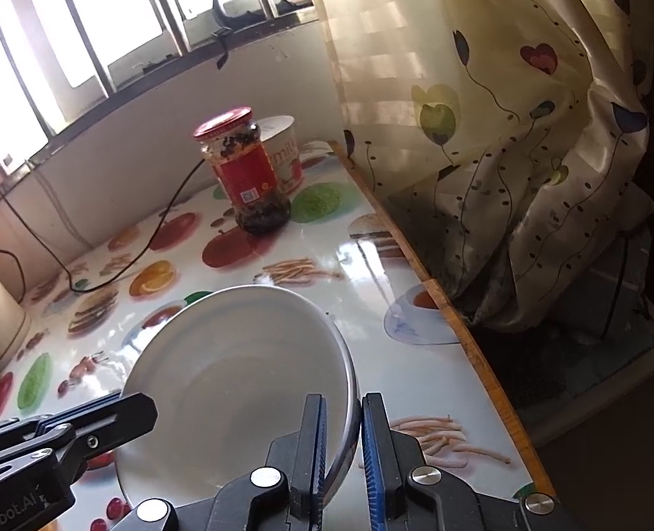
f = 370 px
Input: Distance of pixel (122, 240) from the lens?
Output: About 22.3 in.
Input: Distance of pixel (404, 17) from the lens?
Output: About 12.7 in.
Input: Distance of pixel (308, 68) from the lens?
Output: About 20.7 in.
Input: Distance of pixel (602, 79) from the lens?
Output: About 10.0 in.
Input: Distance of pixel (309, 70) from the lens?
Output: About 20.7 in.
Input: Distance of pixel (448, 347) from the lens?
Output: About 8.9 in.
